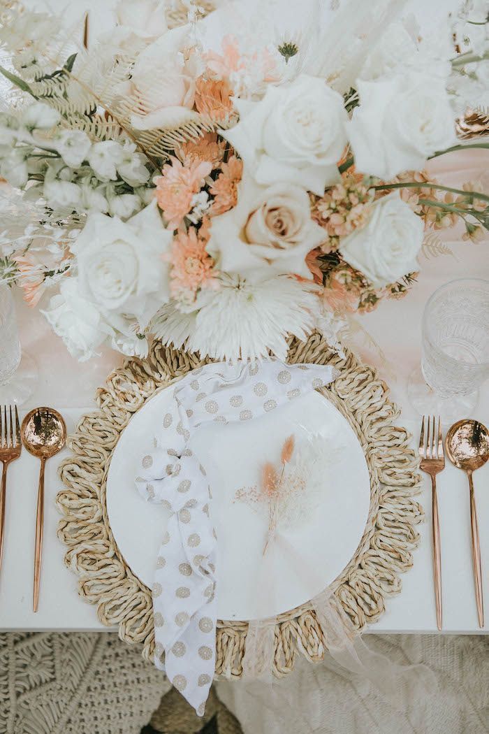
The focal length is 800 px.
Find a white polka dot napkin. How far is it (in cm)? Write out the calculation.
Position in the image: (194, 507)
Opposite edges: (171, 680), (232, 366)
Apparent span = sqrt((232 - 171)^2 + (680 - 366)^2) = 320 px
Actual span ≈ 32.4 cm
Distance = focal length * actual span / apparent span = 800 * 32.4 / 320 = 81.0 cm
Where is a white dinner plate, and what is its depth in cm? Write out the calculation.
Position in the image: (247, 519)
Opposite edges: (106, 493), (366, 513)
Apparent span = sqrt((366 - 106)^2 + (513 - 493)^2) = 261 px
Actual span ≈ 26.6 cm
Distance = focal length * actual span / apparent span = 800 * 26.6 / 261 = 81.5 cm
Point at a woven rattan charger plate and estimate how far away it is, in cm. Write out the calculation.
Position in the image: (297, 621)
Opposite edges: (60, 510), (418, 504)
Apparent span = sqrt((418 - 60)^2 + (510 - 504)^2) = 358 px
Actual span ≈ 36.8 cm
Distance = focal length * actual span / apparent span = 800 * 36.8 / 358 = 82.2 cm
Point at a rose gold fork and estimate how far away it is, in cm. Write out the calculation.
Position in the image: (432, 470)
Opposite edges: (429, 416), (440, 628)
Apparent span = sqrt((440 - 429)^2 + (628 - 416)^2) = 212 px
Actual span ≈ 22.2 cm
Distance = focal length * actual span / apparent span = 800 * 22.2 / 212 = 83.8 cm
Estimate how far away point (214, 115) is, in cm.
66.9
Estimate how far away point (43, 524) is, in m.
0.839
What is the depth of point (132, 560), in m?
0.808
